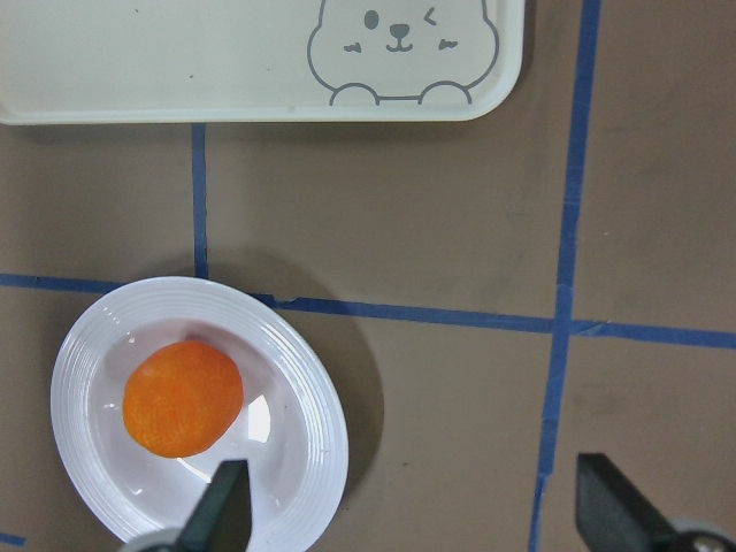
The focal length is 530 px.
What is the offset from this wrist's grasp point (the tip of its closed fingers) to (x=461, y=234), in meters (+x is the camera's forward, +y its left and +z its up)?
(0.176, -0.046, 0.084)

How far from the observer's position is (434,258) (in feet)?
1.125

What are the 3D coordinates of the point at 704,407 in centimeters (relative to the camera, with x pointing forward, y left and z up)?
(32.5, -20.4, -8.0)

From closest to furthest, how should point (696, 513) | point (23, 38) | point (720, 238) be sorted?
1. point (720, 238)
2. point (696, 513)
3. point (23, 38)

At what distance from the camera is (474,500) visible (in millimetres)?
369

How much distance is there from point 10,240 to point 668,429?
0.485 metres

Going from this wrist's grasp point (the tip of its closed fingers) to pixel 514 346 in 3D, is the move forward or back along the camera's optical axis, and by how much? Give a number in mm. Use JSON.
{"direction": "forward", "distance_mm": 183}

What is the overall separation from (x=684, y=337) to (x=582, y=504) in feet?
0.730

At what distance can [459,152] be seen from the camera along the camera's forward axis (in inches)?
12.86

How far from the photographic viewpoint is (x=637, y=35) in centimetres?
29.4

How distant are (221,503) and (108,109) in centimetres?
33.1

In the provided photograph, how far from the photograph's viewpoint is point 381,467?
38.0 cm

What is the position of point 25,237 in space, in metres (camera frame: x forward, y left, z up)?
(0.407, 0.263, 0.029)

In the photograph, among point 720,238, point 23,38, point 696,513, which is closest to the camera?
point 720,238

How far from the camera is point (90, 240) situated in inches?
15.56

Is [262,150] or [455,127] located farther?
[262,150]

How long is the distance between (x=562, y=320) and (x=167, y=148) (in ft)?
0.938

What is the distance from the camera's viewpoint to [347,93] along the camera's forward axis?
332 millimetres

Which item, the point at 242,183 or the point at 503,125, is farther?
the point at 242,183

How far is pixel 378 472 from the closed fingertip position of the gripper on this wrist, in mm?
236

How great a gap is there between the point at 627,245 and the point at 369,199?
0.158 m

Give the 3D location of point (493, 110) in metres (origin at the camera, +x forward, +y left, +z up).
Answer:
(0.318, -0.073, 0.098)

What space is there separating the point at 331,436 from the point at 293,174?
6.85 inches

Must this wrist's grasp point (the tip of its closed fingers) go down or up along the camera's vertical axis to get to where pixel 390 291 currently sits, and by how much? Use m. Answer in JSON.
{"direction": "up", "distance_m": 0.047}

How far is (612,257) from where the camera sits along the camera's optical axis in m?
0.320

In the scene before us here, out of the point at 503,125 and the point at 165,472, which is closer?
the point at 503,125

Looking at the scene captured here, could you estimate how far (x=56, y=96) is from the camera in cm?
37.4
